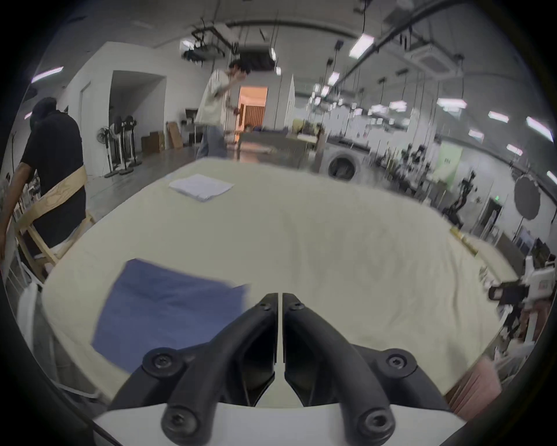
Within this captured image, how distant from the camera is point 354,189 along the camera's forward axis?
0.90 meters

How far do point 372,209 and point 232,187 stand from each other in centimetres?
62.2

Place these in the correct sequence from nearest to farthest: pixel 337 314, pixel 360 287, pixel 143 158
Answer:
pixel 337 314
pixel 360 287
pixel 143 158

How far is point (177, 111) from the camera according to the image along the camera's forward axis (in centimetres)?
376.6

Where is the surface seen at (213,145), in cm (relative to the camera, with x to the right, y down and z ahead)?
(-73.2, -87.2, 163.0)

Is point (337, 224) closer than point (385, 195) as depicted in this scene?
Yes

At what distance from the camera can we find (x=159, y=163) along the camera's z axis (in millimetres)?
2828

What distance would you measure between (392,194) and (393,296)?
101.5 cm

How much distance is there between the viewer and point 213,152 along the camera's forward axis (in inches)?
65.64

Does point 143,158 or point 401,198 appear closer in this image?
point 401,198

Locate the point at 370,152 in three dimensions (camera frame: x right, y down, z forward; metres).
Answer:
(1.138, -0.889, 1.734)

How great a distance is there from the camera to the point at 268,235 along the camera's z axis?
0.41 metres

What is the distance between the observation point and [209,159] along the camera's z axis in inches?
37.39

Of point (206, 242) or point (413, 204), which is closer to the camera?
point (206, 242)

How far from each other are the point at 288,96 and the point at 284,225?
22.281ft

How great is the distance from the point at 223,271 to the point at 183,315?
11.6cm

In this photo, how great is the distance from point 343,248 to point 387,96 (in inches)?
367.38

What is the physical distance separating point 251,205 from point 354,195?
0.58 meters

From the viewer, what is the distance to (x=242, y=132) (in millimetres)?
1540

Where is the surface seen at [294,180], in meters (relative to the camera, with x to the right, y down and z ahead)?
(0.079, -0.218, 0.814)

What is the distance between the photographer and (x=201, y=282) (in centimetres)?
26.1

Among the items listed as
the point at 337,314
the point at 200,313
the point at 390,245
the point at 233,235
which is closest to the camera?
the point at 200,313

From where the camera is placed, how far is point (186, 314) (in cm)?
20.1
